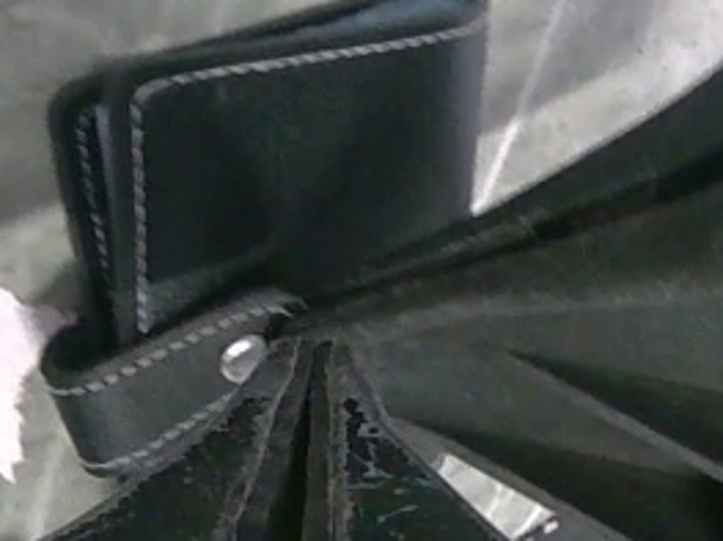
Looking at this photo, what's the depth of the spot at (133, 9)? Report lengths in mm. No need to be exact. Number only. 156
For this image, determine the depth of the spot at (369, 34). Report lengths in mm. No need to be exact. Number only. 163
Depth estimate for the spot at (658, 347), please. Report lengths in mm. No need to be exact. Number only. 150
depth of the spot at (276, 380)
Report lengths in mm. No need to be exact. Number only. 123
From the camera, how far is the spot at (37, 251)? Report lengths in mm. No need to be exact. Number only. 166
